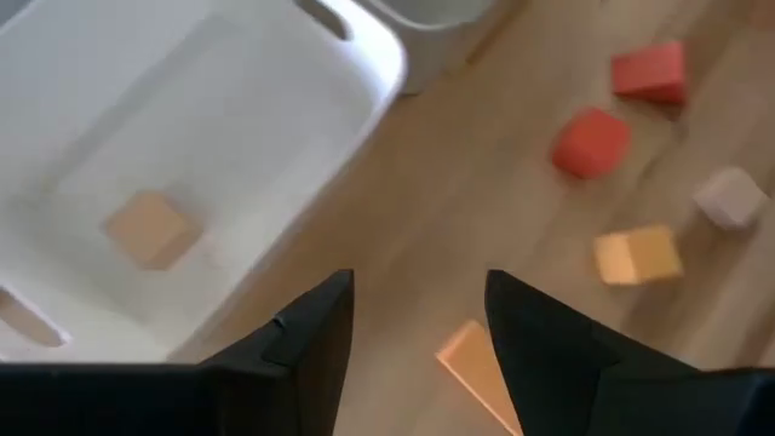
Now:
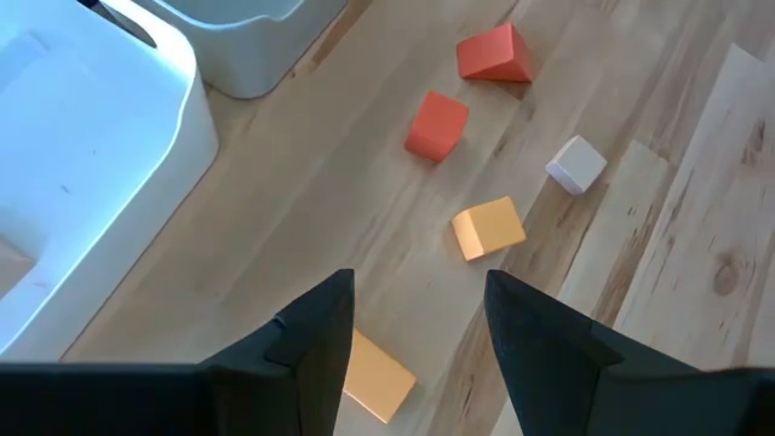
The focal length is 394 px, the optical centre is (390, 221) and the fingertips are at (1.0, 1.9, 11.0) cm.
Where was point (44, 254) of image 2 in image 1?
[211, 228]
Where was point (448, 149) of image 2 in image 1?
[602, 168]
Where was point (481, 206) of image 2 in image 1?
[637, 232]
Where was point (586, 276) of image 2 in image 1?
[729, 318]
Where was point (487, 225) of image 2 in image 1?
[642, 253]
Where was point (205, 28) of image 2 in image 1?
[416, 28]
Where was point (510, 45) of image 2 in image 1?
[675, 67]
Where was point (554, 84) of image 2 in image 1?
[710, 107]
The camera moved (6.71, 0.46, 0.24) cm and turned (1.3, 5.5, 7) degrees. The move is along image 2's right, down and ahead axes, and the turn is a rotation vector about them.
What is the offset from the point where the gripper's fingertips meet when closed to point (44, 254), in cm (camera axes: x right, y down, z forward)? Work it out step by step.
Match in image 1: (211, 228)
Lens distortion: small
Corrected for the turn = (211, 228) rotated by (-1.3, -5.5, -7) degrees = (166, 263)
Disparity in x = 166 − 44 = 122 px
Pixels from centre = 166 − 390 = -224 px
Depth = (focal length × move right − pixels from centre × move ahead) ÷ disparity = (394 × 6.71 − (-224) × 0.24) ÷ 122 = (2643.74 − (-53.76)) ÷ 122 = 2697.5 ÷ 122 = 22.1 cm
Right of the camera ≈ -19.7 cm
Down from the camera ≈ 1.9 cm
From the fingertips = (right, down, depth) − fingertips = (-19.7, 1.9, 22.1) − (1.0, 1.9, 11.0) = (-20.7, 0.0, 11.1) cm
Would the fingertips close on that exact spot? no
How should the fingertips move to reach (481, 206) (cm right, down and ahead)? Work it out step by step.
Match in image 1: (637, 232)
Lens distortion: small
Corrected for the turn = (637, 232) rotated by (-1.3, -5.5, -7) degrees = (587, 214)
Disparity in x = 587 − 481 = 106 px
Pixels from centre = 587 − 390 = 197 px
Depth = (focal length × move right − pixels from centre × move ahead) ÷ disparity = (394 × 6.71 − 197 × 0.24) ÷ 106 = (2643.74 − 47.28) ÷ 106 = 2596.46 ÷ 106 = 24.5 cm
Right of the camera = (x − centre x) × depth ÷ focal length = (481 − 390) × 24.5 ÷ 394 = 5.7 cm
Down from the camera = (y − centre y) × depth ÷ focal length = (206 − 221) × 24.5 ÷ 394 = -0.9 cm
From the fingertips = (right, down, depth) − fingertips = (5.7, -0.9, 24.5) − (1.0, 1.9, 11.0) = (4.7, -2.8, 13.5) cm
Would the fingertips close on that exact spot? no
